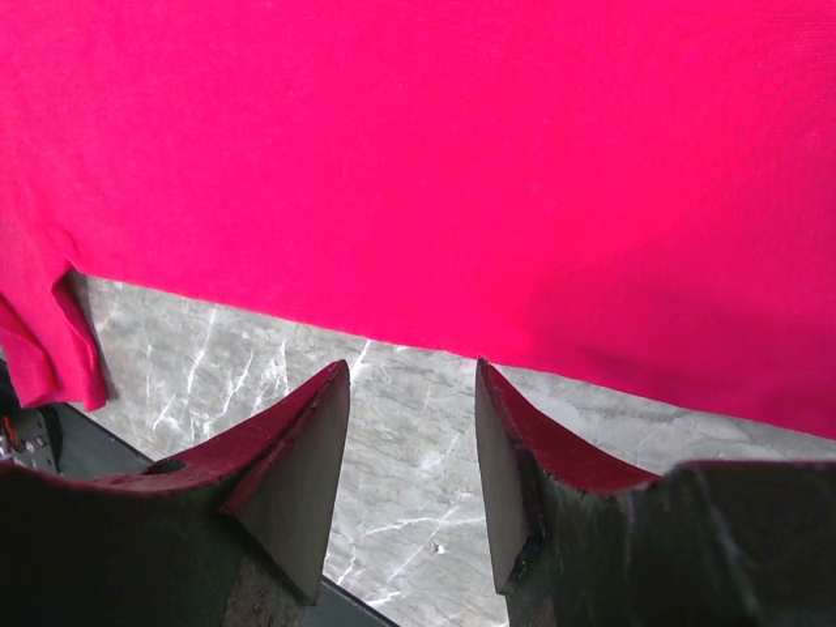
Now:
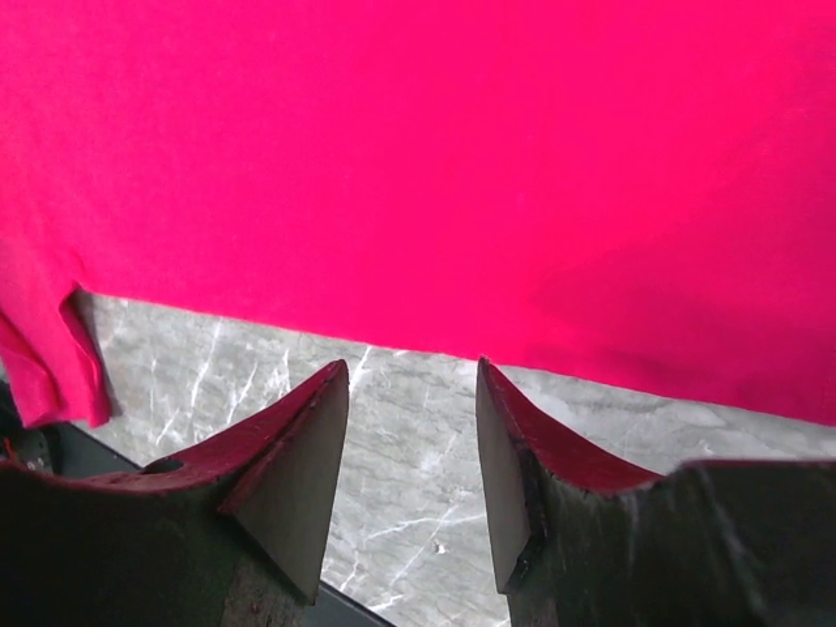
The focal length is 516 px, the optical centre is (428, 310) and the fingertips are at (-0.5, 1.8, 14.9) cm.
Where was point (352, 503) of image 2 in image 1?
[349, 498]
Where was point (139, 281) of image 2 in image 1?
[131, 263]
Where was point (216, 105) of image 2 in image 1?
[210, 81]
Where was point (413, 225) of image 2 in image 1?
[416, 214]
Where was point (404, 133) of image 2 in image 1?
[409, 116]
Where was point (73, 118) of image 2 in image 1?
[62, 92]
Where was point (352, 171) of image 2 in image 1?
[353, 156]
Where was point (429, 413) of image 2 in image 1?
[430, 411]
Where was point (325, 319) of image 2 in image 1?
[323, 310]
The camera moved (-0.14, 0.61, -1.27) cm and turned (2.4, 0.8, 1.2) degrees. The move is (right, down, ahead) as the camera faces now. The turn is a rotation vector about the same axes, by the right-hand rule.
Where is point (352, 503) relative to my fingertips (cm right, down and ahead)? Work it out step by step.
Same point in image 1: (349, 498)
Lens distortion: small
Corrected for the turn = (349, 498) rotated by (-2.4, -0.8, -1.2) degrees = (345, 525)
Disparity in y = 525 - 503 = 22 px
Pixels from centre = 525 - 310 = 215 px
Depth = (focal length * move down - pixels from centre * move ahead) / disparity = (516 * 0.61 - 215 * (-1.27)) / 22 = (314.76 - (-273.05)) / 22 = 587.81 / 22 = 26.7 cm
Right of the camera = (x - centre x) * depth / focal length = (352 - 428) * 26.7 / 516 = -3.9 cm
Down from the camera = (y - centre y) * depth / focal length = (503 - 310) * 26.7 / 516 = 10.0 cm
From the fingertips = (right, down, depth) - fingertips = (-3.9, 10.0, 26.7) - (-0.5, 1.8, 14.9) = (-3.4, 8.2, 11.8) cm
Is that point where the fingertips would close? no
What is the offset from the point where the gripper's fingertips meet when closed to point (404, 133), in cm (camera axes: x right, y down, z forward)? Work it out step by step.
Same point in image 1: (409, 116)
Lens distortion: small
Corrected for the turn = (409, 116) rotated by (-2.4, -0.8, -1.2) degrees = (398, 141)
Disparity in y = 141 - 133 = 8 px, too small to triangulate
Estimated depth: about 18.8 cm
Right of the camera = (x - centre x) * depth / focal length = (404 - 428) * 18.8 / 516 = -0.9 cm
Down from the camera = (y - centre y) * depth / focal length = (133 - 310) * 18.8 / 516 = -6.4 cm
From the fingertips = (right, down, depth) - fingertips = (-0.9, -6.4, 18.8) - (-0.5, 1.8, 14.9) = (-0.4, -8.2, 3.9) cm
Is that point where the fingertips would close? no
